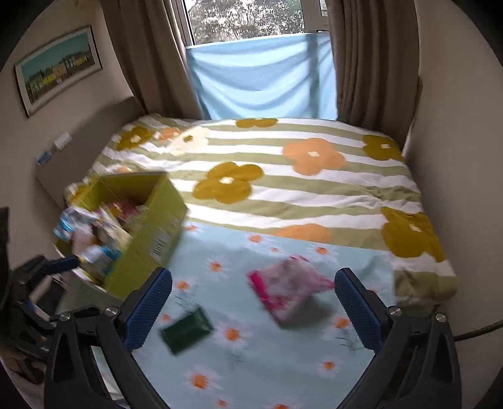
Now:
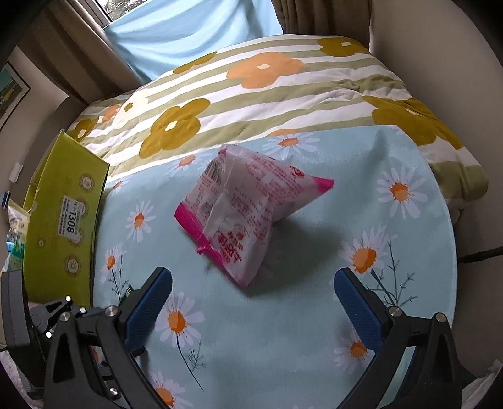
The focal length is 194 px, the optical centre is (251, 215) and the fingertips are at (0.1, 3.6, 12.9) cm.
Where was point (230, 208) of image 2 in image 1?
[288, 285]
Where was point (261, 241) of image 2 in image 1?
[298, 304]
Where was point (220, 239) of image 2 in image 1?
[276, 297]
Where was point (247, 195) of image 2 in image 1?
[299, 282]
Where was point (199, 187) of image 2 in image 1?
[273, 269]
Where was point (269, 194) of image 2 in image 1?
[310, 286]
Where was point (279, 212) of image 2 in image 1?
[310, 293]
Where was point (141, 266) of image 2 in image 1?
[212, 297]
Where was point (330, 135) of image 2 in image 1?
[345, 251]
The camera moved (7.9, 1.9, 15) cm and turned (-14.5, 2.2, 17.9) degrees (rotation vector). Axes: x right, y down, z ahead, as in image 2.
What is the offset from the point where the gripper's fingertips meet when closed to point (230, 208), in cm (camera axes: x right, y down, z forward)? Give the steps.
Match in image 1: (288, 285)
Lens distortion: too large to triangulate
Depth by eye ≈ 14.0 cm
Right of the camera = (x - centre x) × depth / focal length = (230 - 251) × 14.0 / 194 = -1.5 cm
Down from the camera = (y - centre y) × depth / focal length = (208 - 215) × 14.0 / 194 = -0.5 cm
Offset = (right, down, depth) - fingertips = (-1.5, -0.5, 14.0) - (0.1, 3.6, 12.9) = (-1.6, -4.1, 1.1) cm
Between the fingers? no
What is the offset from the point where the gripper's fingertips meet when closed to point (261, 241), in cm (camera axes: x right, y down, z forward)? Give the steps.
Match in image 1: (298, 304)
Lens distortion: too large to triangulate
Depth by eye ≈ 13.1 cm
Right of the camera = (x - centre x) × depth / focal length = (261 - 251) × 13.1 / 194 = 0.7 cm
Down from the camera = (y - centre y) × depth / focal length = (241 - 215) × 13.1 / 194 = 1.8 cm
Offset = (right, down, depth) - fingertips = (0.7, 1.8, 13.1) - (0.1, 3.6, 12.9) = (0.6, -1.8, 0.2) cm
Between the fingers? maybe
